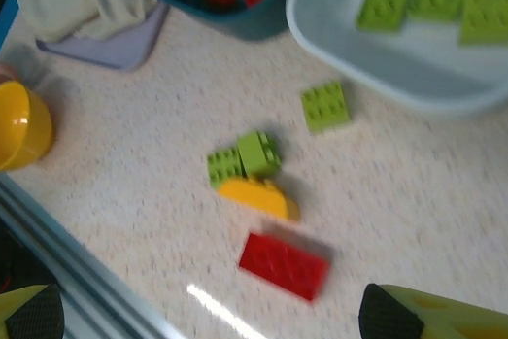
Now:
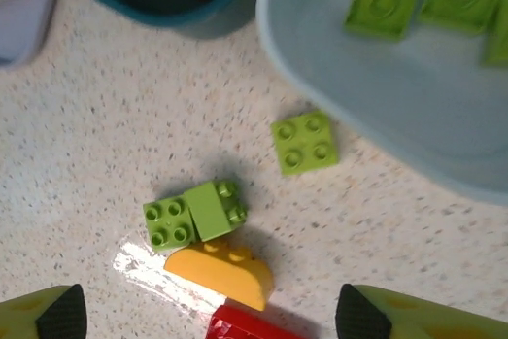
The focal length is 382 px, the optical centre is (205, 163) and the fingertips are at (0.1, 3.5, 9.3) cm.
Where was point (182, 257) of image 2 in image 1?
[231, 186]
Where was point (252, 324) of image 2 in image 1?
[280, 240]
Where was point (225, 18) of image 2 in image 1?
[271, 22]
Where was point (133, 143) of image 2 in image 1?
[204, 118]
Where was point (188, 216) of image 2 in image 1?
[238, 157]
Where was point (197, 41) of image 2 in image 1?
[255, 46]
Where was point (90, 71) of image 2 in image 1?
[179, 71]
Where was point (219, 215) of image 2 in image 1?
[259, 155]
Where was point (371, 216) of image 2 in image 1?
[377, 162]
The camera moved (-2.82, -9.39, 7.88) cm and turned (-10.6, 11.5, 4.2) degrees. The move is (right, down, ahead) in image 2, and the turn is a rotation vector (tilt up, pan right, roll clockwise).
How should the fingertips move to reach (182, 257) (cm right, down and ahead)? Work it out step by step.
Match in image 1: (231, 186)
Lens distortion: small
With the camera's turn undone = (231, 186) rotated by (10.6, -11.5, -4.2) degrees = (153, 116)
Disparity in y = 116 − 257 = -141 px
Pixels from centre = 116 − 163 = -47 px
Depth = (focal length × move down − pixels from centre × move ahead) ÷ disparity = (382 × (-9.39) − (-47) × 7.88) ÷ (-141) = (-3586.98 − (-370.36)) ÷ (-141) = -3216.62 ÷ (-141) = 22.8 cm
Right of the camera = (x − centre x) × depth ÷ focal length = (182 − 205) × 22.8 ÷ 382 = -1.4 cm
Down from the camera = (y − centre y) × depth ÷ focal length = (257 − 163) × 22.8 ÷ 382 = 5.6 cm
Offset = (right, down, depth) − fingertips = (-1.4, 5.6, 22.8) − (0.1, 3.5, 9.3) = (-1.5, 2.1, 13.5) cm
If I closed now, would that point be between the fingertips? no
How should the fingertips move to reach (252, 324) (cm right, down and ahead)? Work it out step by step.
Match in image 1: (280, 240)
Lens distortion: small
With the camera's turn undone = (280, 240) rotated by (10.6, -11.5, -4.2) degrees = (204, 165)
Disparity in y = 165 − 324 = -159 px
Pixels from centre = 165 − 163 = 2 px
Depth = (focal length × move down − pixels from centre × move ahead) ÷ disparity = (382 × (-9.39) − 2 × 7.88) ÷ (-159) = (-3586.98 − 15.76) ÷ (-159) = -3602.74 ÷ (-159) = 22.7 cm
Right of the camera = (x − centre x) × depth ÷ focal length = (252 − 205) × 22.7 ÷ 382 = 2.8 cm
Down from the camera = (y − centre y) × depth ÷ focal length = (324 − 163) × 22.7 ÷ 382 = 9.6 cm
Offset = (right, down, depth) − fingertips = (2.8, 9.6, 22.7) − (0.1, 3.5, 9.3) = (2.7, 6.1, 13.4) cm
If I closed now, would that point be between the fingertips? no
